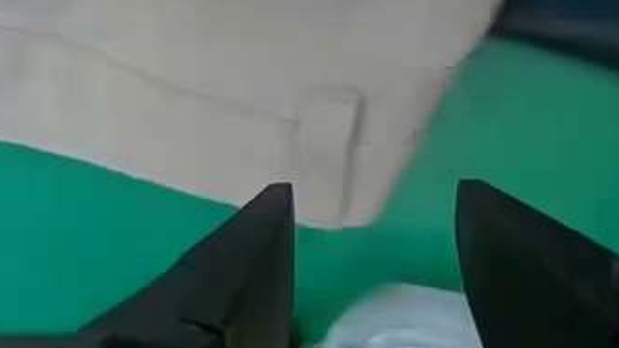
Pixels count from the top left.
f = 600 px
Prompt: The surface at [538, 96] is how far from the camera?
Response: about 214 mm

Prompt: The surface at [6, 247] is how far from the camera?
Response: about 251 mm

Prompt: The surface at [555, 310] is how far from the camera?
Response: about 72 mm

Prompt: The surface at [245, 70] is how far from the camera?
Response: about 182 mm

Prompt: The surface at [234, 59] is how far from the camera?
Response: about 181 mm

